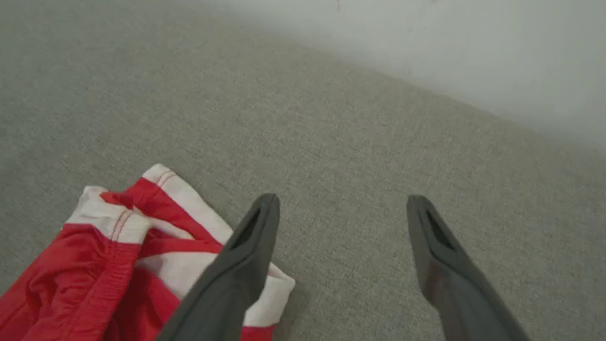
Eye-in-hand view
measured depth of the surface at column 126, row 123 ... 31 cm
range to the surface at column 68, row 177 ... 28 cm
measured depth of the surface at column 126, row 178 ... 27 cm
